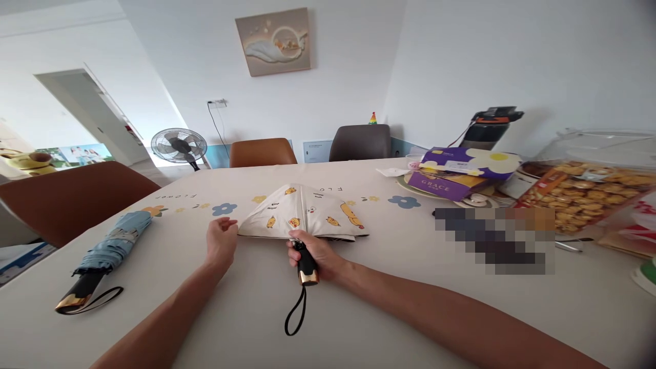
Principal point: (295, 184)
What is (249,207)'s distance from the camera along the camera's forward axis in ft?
1.668

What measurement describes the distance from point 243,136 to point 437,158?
1685 mm

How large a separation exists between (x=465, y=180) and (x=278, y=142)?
2.990 ft

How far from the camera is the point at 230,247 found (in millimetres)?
293

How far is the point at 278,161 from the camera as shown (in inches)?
41.74

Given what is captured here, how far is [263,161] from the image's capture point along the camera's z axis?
105.8 centimetres

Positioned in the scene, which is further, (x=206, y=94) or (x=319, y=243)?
(x=206, y=94)

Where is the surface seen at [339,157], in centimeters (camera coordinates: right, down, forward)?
(37.0, -30.2, 133.4)

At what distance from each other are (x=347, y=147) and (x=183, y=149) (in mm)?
1489

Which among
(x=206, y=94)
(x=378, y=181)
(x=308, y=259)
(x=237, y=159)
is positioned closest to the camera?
(x=308, y=259)

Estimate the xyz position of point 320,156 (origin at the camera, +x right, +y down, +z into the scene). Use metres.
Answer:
(0.296, -0.434, 1.866)

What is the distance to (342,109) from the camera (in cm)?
137.5

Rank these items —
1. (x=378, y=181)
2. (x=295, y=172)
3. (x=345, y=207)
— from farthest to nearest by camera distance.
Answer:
(x=295, y=172) > (x=378, y=181) > (x=345, y=207)

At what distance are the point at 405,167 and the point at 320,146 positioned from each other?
1193 mm

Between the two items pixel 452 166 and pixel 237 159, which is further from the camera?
pixel 237 159

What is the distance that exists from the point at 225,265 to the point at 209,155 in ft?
6.106

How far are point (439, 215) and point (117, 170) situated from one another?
1.288 meters

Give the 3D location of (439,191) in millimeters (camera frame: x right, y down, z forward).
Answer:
(392, 24, 431)

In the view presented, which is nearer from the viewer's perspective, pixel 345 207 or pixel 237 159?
pixel 345 207

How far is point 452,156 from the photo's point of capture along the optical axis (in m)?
0.424

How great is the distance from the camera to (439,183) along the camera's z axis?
42.4 cm

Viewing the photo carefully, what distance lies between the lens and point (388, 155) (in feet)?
4.099

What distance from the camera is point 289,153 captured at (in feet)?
3.468
